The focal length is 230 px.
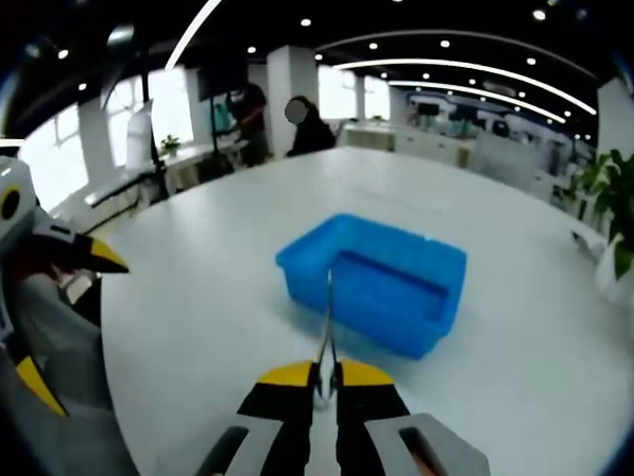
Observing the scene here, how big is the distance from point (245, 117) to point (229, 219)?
7.767ft

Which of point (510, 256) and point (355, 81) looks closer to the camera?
point (510, 256)

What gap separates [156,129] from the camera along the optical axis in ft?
9.344

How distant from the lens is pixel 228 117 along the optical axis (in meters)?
1.528

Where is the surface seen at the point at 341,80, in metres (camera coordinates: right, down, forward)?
(0.553, -3.842, 4.476)

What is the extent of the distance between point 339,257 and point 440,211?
0.267m

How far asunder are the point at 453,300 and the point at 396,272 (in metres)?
0.100

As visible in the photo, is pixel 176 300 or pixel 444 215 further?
pixel 444 215

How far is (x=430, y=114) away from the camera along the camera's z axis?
407.9 centimetres

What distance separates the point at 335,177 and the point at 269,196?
0.662ft

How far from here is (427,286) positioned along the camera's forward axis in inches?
9.20

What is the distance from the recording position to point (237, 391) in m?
0.144

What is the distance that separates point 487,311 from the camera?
192 millimetres

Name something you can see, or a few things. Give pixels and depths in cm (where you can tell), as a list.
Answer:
- tweezers (328,320)
- blue container (375,284): 24.5 cm

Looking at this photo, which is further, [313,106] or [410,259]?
[313,106]

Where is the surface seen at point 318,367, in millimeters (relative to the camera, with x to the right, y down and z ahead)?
(0, 59, 91)

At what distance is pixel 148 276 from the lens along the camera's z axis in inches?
10.81

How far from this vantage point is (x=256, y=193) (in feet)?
1.772
